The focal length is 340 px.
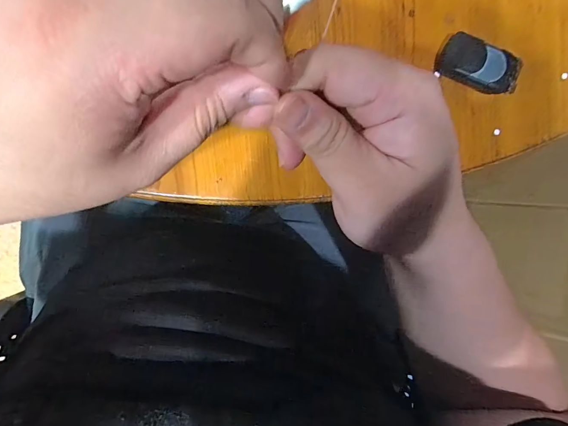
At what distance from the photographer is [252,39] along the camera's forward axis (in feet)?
0.34

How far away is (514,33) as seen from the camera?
30.7 centimetres

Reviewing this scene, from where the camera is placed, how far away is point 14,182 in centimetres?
9.7

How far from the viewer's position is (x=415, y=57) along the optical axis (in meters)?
0.30

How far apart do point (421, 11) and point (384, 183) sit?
0.23 m

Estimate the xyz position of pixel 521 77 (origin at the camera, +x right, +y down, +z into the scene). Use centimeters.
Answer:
(20.4, -11.7, 30.7)

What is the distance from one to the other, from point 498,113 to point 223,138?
24.0cm

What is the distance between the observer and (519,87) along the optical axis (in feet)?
1.01

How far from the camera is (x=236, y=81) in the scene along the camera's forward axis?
12.7 cm

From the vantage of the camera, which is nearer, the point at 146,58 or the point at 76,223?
the point at 146,58

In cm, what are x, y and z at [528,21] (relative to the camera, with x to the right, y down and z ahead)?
(21.0, -16.6, 30.7)

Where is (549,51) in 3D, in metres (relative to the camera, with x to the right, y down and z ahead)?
(0.228, -0.139, 0.308)

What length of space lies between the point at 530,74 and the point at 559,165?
0.683 feet

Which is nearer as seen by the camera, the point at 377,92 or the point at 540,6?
the point at 377,92

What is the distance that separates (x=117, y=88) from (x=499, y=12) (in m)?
0.35

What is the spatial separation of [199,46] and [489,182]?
0.59 meters

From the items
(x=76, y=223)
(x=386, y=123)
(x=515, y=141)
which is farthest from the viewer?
(x=76, y=223)

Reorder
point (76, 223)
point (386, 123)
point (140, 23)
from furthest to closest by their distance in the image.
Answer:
point (76, 223) > point (386, 123) > point (140, 23)

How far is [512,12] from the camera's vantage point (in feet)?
1.00

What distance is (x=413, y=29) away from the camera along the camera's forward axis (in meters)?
0.30

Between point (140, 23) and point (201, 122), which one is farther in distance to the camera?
point (201, 122)

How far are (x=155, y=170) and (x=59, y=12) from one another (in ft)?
0.20

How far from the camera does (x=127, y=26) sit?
79 mm
